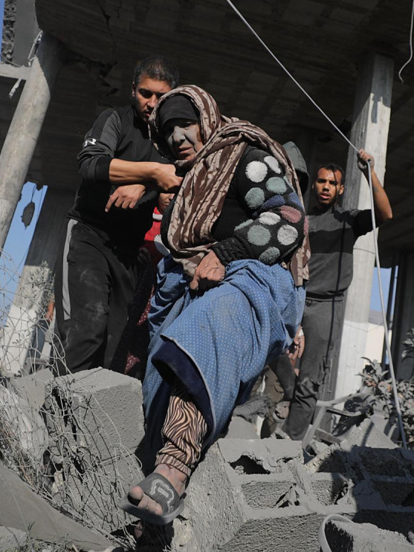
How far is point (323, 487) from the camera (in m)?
2.455
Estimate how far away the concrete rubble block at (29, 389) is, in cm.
276.6
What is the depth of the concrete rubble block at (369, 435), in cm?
351.6
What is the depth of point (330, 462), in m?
2.713
